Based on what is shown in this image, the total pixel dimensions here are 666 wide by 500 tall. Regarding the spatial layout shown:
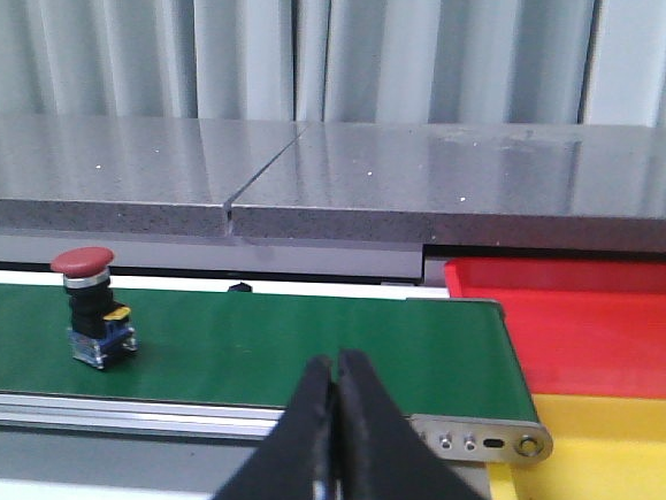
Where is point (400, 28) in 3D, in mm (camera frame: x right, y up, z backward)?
(140, 458, -1170)

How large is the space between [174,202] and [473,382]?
0.418 metres

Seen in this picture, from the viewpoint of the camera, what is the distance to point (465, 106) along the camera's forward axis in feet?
4.037

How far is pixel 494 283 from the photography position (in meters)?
0.635

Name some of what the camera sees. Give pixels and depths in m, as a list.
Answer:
- red tray [611, 327]: 0.553 m

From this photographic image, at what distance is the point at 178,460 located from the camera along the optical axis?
15.78 inches

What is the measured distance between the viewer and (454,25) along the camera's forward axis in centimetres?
117.4

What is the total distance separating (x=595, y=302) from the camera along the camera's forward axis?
0.599 meters

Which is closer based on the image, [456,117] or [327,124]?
[327,124]

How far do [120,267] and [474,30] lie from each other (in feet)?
2.851

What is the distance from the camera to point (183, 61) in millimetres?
1228

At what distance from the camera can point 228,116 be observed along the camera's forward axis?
127.0cm

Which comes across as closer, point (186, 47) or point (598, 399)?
point (598, 399)

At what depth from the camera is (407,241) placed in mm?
627

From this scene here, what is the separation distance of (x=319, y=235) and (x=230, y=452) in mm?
287

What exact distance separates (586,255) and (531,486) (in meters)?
0.325

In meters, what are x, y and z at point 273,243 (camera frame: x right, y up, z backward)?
(-0.070, 0.008, -0.664)

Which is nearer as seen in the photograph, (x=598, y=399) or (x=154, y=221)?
(x=598, y=399)
